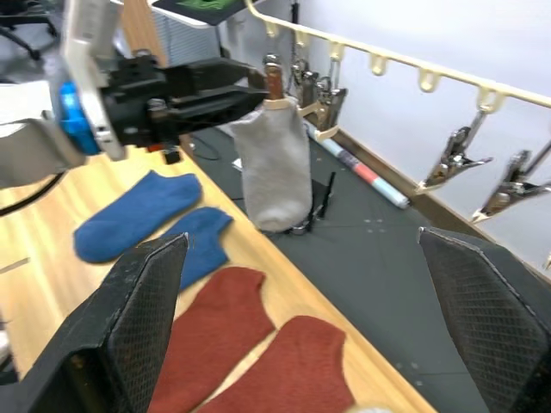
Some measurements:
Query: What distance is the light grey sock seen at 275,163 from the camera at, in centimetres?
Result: 35.2cm
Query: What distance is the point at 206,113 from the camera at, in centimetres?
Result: 23.3cm
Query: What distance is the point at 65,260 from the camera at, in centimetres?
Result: 42.4cm
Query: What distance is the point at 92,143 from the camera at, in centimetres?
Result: 23.0cm
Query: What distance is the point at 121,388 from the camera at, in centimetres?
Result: 6.2cm
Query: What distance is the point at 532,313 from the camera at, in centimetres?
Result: 6.0cm
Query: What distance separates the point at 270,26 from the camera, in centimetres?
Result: 26.8cm
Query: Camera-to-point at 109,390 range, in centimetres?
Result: 6.2cm
